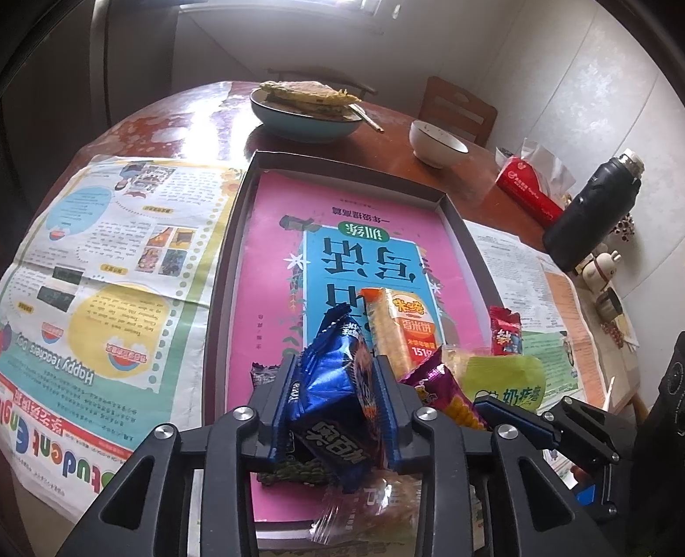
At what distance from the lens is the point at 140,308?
0.153 metres

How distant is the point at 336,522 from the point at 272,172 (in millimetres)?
277

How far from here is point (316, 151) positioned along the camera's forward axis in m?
0.351

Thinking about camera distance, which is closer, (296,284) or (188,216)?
(296,284)

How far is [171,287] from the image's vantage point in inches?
6.75

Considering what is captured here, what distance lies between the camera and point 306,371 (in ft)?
0.321

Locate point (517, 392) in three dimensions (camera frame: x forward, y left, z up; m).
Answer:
(0.134, -0.112, -0.071)

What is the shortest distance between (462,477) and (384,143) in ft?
1.633

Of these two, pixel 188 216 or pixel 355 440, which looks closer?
pixel 355 440

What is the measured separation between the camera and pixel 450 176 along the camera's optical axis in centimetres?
44.7

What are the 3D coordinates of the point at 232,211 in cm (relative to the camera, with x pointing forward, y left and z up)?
(17.9, 7.9, 4.9)

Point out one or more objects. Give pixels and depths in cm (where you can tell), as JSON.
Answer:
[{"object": "shallow dark tray", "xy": [230, 256], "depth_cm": 17.5}, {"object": "black flask", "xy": [593, 212]}, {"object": "white bowl", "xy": [436, 144], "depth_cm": 38.9}, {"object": "orange cracker pack", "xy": [403, 330], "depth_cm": 16.2}, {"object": "blue cookie packet", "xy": [339, 405], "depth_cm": 8.4}, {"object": "red tissue box", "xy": [530, 190], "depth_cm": 47.4}]

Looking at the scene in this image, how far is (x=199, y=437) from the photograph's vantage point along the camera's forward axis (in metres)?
0.066

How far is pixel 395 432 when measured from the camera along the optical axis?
7.0 centimetres

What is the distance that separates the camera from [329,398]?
0.084 metres

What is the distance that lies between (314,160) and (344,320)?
19.7cm

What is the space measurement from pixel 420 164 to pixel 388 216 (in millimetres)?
227
